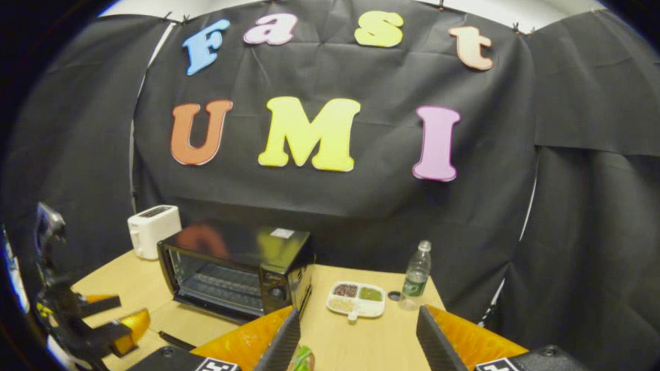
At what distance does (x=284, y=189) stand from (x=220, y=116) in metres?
0.427

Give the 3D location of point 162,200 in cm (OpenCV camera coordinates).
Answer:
(-78.7, 4.9, 93.0)

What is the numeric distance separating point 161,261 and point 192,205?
491 mm

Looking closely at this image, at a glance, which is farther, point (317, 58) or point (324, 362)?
point (317, 58)

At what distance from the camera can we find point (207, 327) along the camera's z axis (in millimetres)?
425

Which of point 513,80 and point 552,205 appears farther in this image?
point 513,80

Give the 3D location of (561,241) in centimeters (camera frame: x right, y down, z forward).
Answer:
(75.2, 17.6, 49.5)

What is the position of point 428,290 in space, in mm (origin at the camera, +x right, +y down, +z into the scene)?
(297, 357, 626)

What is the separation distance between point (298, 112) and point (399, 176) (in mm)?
438

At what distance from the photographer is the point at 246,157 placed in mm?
857

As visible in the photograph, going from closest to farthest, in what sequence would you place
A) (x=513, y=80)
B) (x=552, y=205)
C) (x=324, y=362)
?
1. (x=324, y=362)
2. (x=552, y=205)
3. (x=513, y=80)

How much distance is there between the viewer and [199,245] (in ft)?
1.596

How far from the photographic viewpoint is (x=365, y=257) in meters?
0.839

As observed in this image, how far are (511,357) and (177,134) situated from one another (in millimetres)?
1161

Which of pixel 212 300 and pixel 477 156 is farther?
pixel 477 156

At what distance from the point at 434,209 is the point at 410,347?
53.3cm

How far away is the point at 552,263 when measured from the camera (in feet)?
1.673

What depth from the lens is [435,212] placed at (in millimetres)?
785

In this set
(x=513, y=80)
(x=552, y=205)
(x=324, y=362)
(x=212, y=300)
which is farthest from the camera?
(x=513, y=80)

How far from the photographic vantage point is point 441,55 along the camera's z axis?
2.365ft

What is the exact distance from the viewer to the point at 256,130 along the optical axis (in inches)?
33.18

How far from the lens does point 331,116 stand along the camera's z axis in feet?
2.685

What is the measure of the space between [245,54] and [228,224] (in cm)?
76.9
